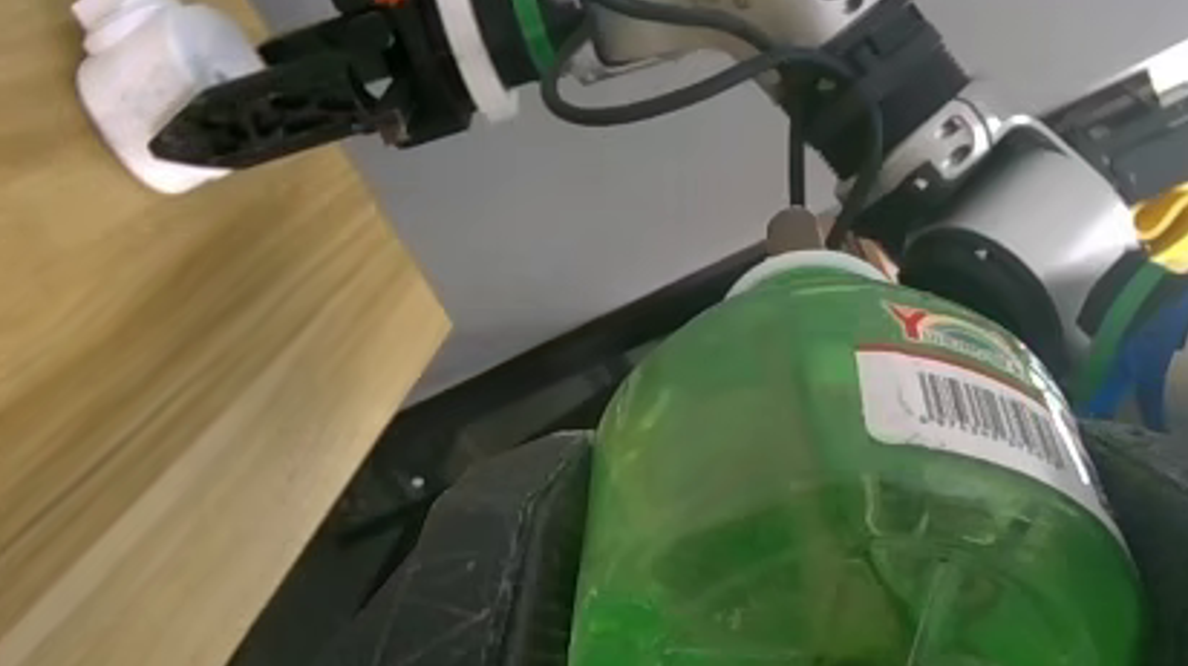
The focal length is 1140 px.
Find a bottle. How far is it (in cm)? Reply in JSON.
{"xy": [854, 635], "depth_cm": 7.9}
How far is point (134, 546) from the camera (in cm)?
34.3
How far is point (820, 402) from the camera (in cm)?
8.0
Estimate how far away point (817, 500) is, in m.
0.074
